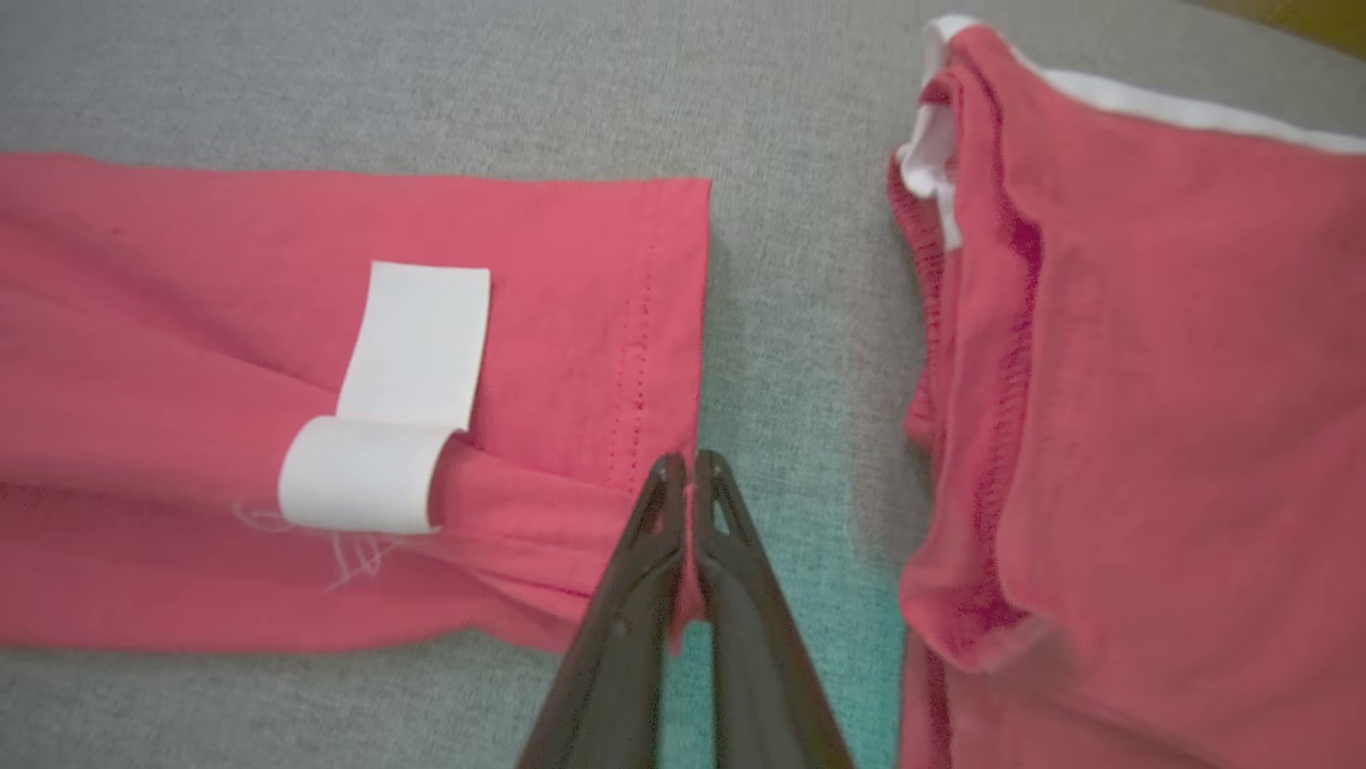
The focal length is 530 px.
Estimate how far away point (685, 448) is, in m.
0.105
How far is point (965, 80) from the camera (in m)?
0.105
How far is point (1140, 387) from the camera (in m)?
0.093
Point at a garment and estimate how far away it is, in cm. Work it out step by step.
Location: (187, 273)
Edges: (336, 648), (354, 174)
Apparent size = √((354 − 336)² + (648 − 174)²) = 474 px
Physical size ≈ 11.0 cm
Depth = focal length × physical size / apparent size = 530 × 11.0 / 474 = 12.3 cm
